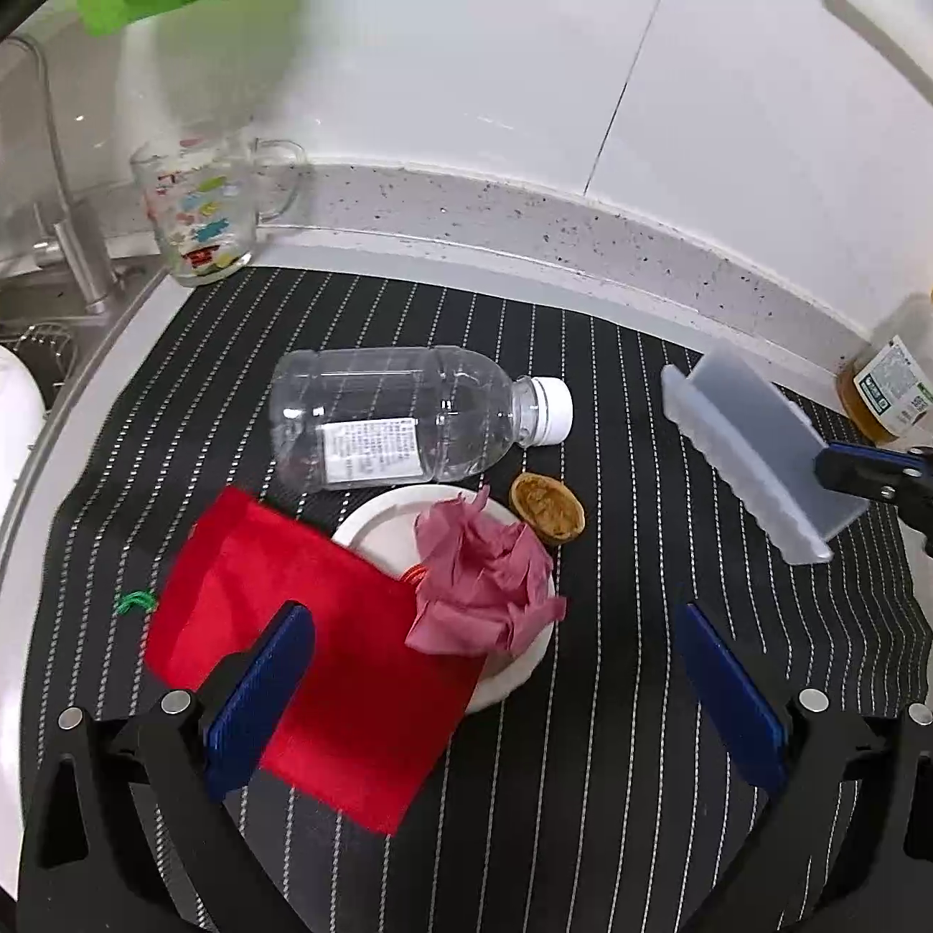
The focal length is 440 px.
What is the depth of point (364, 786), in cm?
12.6
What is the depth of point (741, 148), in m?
0.201
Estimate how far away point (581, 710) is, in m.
0.169
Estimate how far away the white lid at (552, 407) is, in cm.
20.0
